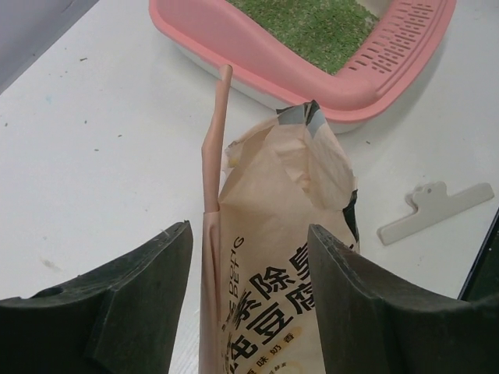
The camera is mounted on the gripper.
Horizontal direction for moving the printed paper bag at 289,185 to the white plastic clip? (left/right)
right
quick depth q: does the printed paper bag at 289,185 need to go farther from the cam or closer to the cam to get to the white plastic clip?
farther
